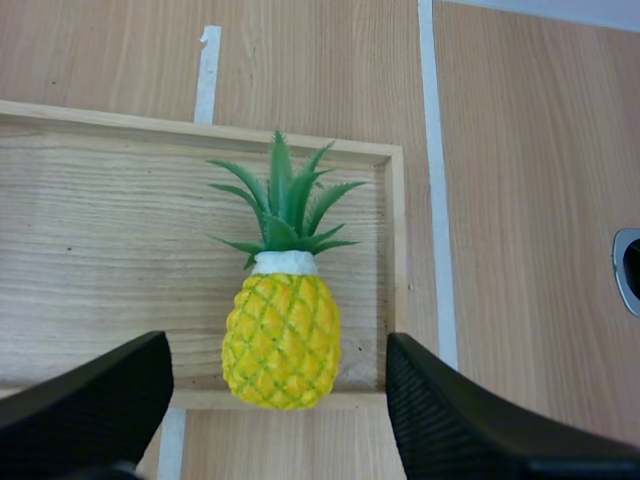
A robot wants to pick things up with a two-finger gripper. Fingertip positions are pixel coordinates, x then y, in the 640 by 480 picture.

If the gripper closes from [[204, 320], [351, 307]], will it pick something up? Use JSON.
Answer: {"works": true}

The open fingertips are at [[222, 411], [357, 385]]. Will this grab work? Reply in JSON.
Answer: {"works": false, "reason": "slips"}

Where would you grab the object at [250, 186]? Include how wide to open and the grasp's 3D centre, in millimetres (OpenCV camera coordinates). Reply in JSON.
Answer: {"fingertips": [[212, 272], [366, 262]], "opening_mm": 78, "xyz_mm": [-15, 12, 196]}

